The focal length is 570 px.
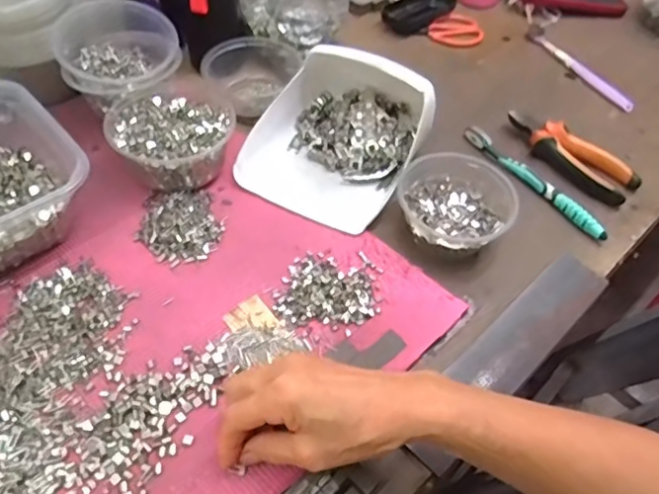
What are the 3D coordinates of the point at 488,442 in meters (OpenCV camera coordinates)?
(0.093, 0.114, 0.334)

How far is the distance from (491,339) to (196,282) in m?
0.253

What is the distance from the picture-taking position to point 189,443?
0.395 meters

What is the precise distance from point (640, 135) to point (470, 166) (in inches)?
10.50

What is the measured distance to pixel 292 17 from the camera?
0.651 m

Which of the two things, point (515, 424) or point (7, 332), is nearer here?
point (515, 424)

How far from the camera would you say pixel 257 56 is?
0.682m

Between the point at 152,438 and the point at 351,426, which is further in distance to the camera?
the point at 152,438

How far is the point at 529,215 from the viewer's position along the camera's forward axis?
58.0 centimetres

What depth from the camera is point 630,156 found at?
638 mm

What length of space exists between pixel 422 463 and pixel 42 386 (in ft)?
0.913

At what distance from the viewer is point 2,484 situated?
1.205ft

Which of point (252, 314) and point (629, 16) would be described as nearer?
point (252, 314)

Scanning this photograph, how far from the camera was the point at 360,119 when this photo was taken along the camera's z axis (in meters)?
0.583

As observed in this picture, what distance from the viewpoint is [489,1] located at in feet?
2.659

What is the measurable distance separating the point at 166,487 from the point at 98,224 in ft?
0.803

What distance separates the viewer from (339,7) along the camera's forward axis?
2.223 ft

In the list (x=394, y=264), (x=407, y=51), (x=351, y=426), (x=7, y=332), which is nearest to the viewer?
(x=351, y=426)

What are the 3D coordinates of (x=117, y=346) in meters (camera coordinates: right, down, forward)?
(-0.163, 0.076, 0.437)

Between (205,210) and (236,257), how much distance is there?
57 mm

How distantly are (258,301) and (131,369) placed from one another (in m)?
0.110

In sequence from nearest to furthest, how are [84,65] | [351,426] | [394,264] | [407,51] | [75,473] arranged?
[351,426] → [75,473] → [394,264] → [84,65] → [407,51]

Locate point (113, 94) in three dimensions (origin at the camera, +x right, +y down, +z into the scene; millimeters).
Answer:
(-213, -150, 559)
